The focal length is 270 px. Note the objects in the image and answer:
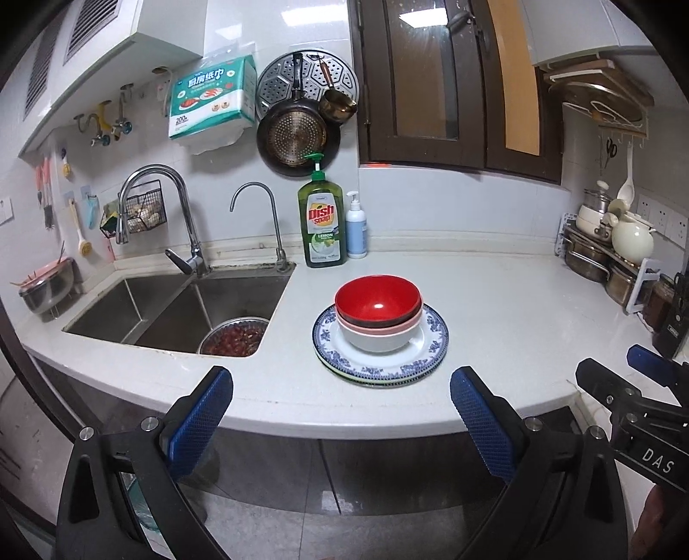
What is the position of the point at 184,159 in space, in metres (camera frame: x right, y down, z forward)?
(-0.478, -0.408, 0.628)

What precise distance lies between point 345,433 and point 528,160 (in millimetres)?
917

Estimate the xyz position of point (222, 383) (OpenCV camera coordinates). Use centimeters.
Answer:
(-4.8, 3.7, 9.6)

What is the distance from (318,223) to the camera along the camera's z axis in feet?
1.983

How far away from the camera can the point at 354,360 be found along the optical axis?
0.355 m

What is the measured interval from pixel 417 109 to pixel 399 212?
12.53 inches

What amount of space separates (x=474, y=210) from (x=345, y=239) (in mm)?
394

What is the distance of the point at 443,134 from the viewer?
0.616m

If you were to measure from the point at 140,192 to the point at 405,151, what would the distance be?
86.9cm

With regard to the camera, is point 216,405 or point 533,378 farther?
point 533,378

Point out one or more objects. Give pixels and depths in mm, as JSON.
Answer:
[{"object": "steel sink", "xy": [172, 310], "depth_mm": 594}, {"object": "white bowl", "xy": [379, 343], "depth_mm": 333}, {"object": "white counter", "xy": [508, 319], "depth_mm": 431}, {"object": "dish soap bottle", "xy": [321, 224], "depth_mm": 607}, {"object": "red bowl", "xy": [377, 298], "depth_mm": 404}, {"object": "pump bottle", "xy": [356, 226], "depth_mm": 655}]

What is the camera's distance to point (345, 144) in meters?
0.610

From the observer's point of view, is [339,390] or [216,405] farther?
[339,390]

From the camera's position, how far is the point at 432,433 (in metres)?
0.287

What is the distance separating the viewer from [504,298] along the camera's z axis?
19.48 inches

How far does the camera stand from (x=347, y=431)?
28.9 centimetres

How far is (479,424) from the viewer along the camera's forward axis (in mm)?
76

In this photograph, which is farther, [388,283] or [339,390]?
[388,283]
